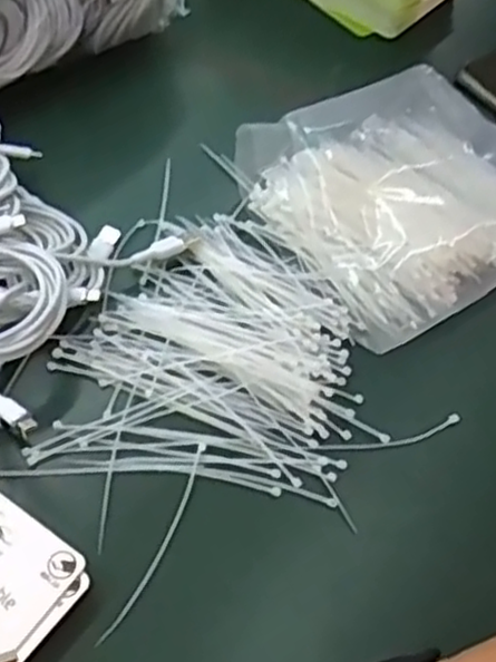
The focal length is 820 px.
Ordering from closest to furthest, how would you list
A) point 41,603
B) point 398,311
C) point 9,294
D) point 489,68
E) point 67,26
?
1. point 41,603
2. point 9,294
3. point 398,311
4. point 67,26
5. point 489,68

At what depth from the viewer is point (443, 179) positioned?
0.556 metres

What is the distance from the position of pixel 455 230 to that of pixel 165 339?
0.636ft

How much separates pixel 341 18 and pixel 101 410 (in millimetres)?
385

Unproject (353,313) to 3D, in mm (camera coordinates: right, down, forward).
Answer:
(63, -10, 495)

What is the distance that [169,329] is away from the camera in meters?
0.477

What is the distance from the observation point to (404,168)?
53.1 cm

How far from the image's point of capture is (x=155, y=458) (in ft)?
1.436

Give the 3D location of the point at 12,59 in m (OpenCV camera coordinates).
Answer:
(-0.156, -0.180, 0.533)

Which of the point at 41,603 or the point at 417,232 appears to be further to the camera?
the point at 417,232

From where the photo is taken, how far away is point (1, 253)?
452 millimetres

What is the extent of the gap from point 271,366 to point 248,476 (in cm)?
6.7

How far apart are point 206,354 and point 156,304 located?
47 millimetres

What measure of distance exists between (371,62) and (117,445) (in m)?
0.391

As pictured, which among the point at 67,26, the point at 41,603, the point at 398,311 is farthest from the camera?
the point at 67,26

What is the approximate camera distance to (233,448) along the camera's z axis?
44.3 centimetres

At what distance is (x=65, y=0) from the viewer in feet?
1.756

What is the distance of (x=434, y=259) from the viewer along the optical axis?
0.501m

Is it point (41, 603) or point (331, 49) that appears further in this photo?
point (331, 49)

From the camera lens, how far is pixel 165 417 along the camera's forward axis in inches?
17.74

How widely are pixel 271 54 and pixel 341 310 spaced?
28.2 centimetres

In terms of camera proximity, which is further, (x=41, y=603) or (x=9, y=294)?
(x=9, y=294)

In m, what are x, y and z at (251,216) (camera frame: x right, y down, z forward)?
(0.002, -0.074, 0.535)
